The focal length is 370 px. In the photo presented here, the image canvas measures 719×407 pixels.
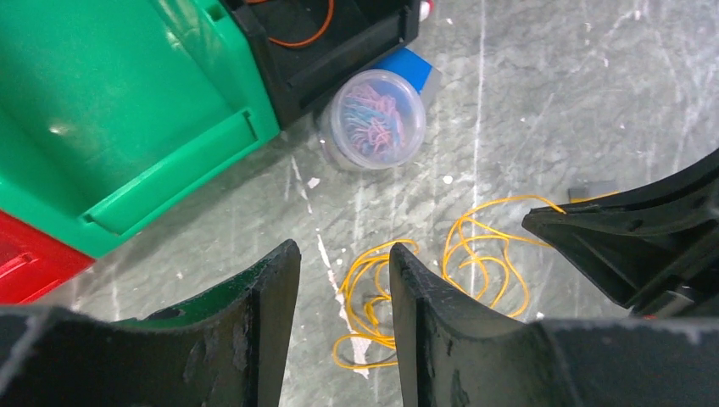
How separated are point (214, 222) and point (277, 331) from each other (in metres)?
0.145

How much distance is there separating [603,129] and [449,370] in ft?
1.313

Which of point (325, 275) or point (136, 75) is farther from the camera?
point (325, 275)

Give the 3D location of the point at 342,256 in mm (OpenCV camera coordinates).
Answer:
(-12, 37, 269)

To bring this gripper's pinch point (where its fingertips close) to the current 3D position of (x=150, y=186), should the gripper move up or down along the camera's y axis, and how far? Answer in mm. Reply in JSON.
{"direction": "up", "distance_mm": 27}

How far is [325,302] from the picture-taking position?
26.4cm

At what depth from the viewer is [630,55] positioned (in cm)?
38.2

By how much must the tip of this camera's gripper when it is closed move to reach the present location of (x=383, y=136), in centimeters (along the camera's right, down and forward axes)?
(2.2, -6.1, 8.0)

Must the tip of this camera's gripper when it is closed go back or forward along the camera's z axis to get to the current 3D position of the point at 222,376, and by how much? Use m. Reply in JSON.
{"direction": "back", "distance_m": 0.082}

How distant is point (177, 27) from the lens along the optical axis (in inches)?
8.29

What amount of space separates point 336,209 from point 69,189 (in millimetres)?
157

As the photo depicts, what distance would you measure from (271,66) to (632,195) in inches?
8.35

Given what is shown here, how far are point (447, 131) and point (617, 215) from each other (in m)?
0.139

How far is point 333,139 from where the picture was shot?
22.1cm

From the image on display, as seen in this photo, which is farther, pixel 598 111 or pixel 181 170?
pixel 598 111

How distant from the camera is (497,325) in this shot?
0.068 m

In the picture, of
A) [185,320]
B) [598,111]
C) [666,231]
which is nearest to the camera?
[185,320]

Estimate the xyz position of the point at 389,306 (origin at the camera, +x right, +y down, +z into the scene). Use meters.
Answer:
(0.024, 0.078, 0.282)

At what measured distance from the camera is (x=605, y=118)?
0.368m

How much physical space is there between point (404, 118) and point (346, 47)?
0.055 meters

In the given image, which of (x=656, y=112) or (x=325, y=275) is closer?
(x=325, y=275)

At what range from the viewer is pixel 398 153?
22.8 cm

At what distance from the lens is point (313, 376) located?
0.261 meters

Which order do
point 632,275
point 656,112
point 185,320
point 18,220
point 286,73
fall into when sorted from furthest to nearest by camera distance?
point 656,112 → point 286,73 → point 632,275 → point 18,220 → point 185,320

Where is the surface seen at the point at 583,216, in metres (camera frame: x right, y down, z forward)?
(0.137, 0.007, 0.220)

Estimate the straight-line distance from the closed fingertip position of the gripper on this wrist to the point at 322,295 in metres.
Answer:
0.125

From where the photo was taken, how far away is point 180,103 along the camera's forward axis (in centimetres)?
22.7
